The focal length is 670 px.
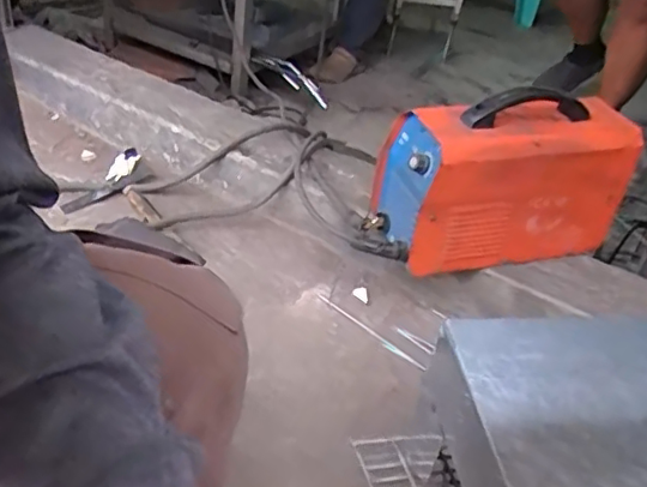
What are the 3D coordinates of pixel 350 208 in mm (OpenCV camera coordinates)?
(42, -55, 1049)

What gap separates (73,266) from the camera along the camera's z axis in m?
0.29

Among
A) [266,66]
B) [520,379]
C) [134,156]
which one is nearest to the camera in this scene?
[520,379]

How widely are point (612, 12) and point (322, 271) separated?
53.38 inches

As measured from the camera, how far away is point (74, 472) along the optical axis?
220mm

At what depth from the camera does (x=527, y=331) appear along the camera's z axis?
0.58 m

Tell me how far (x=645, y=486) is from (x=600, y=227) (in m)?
0.56

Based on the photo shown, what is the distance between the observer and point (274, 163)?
3.813 ft

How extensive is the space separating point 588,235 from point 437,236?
10.16 inches

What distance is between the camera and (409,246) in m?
0.94

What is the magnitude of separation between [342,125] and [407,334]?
4.194 ft

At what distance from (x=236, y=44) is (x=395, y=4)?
77.4cm

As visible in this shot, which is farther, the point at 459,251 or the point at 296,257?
the point at 296,257

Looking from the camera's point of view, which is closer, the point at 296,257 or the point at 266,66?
the point at 296,257

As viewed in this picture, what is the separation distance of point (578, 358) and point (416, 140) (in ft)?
1.33

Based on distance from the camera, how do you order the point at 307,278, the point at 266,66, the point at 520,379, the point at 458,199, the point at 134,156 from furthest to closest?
1. the point at 266,66
2. the point at 134,156
3. the point at 307,278
4. the point at 458,199
5. the point at 520,379

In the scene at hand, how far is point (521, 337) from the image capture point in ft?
1.91

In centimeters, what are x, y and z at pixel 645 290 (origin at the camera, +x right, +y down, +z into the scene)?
(45.9, 6.7, 98.7)

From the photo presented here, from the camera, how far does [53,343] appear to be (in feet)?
0.83

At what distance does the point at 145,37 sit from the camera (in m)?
2.24

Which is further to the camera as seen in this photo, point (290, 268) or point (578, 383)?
point (290, 268)

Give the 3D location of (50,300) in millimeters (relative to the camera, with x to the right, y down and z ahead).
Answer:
(-112, 23, 269)

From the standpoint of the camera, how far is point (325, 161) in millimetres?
1172
